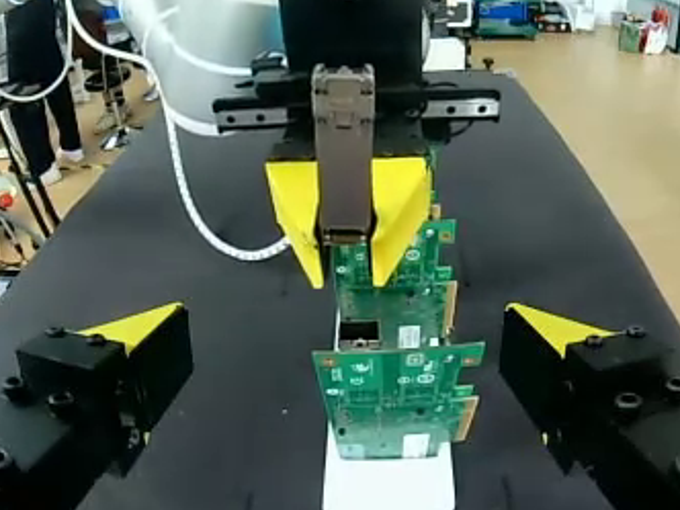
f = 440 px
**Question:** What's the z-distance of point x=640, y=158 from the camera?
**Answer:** 68.9 inches.

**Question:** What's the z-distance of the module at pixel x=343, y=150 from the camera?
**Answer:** 4.0 inches.

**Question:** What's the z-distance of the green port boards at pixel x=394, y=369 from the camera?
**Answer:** 6.5 inches.

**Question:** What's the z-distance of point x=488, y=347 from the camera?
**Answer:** 12.6 inches.

